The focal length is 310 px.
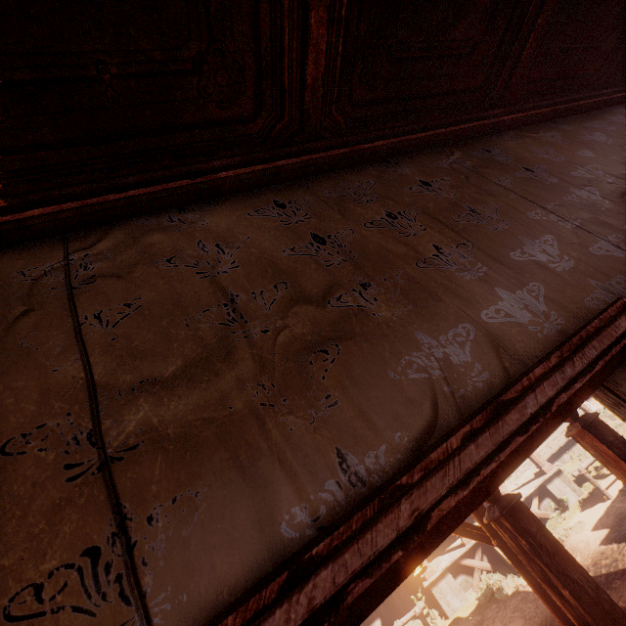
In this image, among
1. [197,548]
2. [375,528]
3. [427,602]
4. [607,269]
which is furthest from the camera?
[427,602]

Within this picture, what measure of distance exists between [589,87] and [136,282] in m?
4.59

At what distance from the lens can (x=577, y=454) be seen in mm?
12883

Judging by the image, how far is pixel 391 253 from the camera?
53.6 inches

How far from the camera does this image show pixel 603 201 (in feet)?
6.01

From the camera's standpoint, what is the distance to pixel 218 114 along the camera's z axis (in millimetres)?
1502

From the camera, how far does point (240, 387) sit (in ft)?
2.94

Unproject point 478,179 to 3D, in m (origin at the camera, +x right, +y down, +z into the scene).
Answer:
(1.01, -0.82, 1.92)

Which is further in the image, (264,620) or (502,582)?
(502,582)

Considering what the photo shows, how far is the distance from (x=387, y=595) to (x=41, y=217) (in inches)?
63.8

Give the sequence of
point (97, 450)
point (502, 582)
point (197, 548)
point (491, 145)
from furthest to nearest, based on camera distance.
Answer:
point (502, 582)
point (491, 145)
point (97, 450)
point (197, 548)

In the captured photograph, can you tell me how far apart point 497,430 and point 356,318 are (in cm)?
52

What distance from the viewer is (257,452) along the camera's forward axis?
78cm

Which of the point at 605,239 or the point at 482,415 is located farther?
the point at 605,239

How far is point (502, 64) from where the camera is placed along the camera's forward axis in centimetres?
231

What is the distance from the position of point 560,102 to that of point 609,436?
3.66 meters

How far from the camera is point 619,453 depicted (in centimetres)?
350

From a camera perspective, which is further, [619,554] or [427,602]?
[427,602]

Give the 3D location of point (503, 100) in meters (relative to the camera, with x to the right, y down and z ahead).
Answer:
(1.57, -1.76, 2.59)

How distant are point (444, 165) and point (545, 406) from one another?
1.71m

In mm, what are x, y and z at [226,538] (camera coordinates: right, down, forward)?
(-184, 479, 665)

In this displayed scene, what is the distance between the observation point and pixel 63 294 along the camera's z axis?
1.08 metres

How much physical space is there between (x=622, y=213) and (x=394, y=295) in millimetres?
1606
